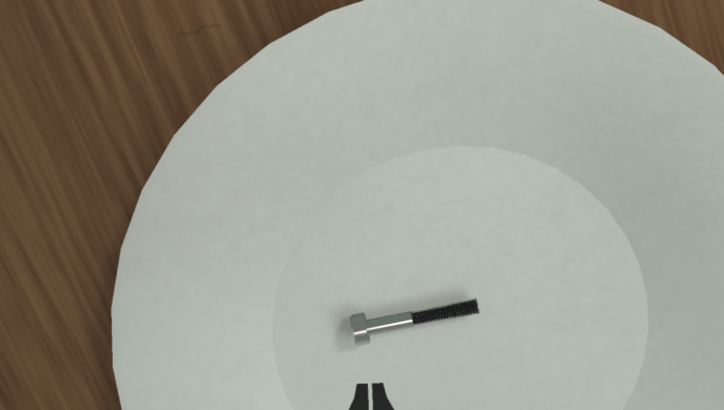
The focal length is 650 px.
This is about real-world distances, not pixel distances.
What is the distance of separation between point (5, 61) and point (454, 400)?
170mm

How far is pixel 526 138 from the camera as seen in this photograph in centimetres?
18.9

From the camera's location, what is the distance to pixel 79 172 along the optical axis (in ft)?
0.650

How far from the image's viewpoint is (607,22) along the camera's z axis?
170mm

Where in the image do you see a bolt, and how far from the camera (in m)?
(406,319), 0.194 m

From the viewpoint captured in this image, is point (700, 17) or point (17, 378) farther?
point (17, 378)

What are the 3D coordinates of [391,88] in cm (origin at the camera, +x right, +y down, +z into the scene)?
(0.8, -3.2, 18.1)

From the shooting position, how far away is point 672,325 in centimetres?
19.8

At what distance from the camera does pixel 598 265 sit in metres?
0.198

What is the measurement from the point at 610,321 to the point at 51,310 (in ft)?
0.571

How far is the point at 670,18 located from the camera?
0.188 metres

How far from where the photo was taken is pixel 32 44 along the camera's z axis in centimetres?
19.1

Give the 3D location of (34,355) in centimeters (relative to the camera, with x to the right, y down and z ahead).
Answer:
(-10.5, 4.8, 20.9)

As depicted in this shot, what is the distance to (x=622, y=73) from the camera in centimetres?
17.6

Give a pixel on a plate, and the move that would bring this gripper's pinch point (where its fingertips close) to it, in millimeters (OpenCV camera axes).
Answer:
[434,207], offset (20, -39, 58)

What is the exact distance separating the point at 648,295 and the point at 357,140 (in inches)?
3.95

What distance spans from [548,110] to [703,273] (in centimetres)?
6.7
